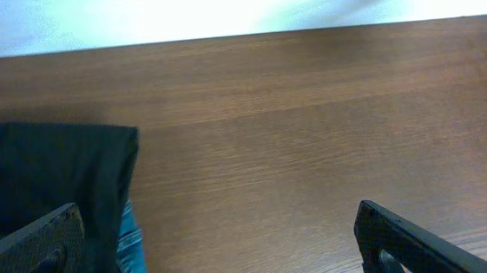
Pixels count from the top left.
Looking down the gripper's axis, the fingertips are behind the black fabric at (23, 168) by 0.182 metres.
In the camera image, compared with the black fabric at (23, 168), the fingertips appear lower.
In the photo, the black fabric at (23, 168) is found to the left of the gripper.
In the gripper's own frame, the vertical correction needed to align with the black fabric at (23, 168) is 0.115 metres down.
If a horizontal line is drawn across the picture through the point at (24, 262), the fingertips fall above it.
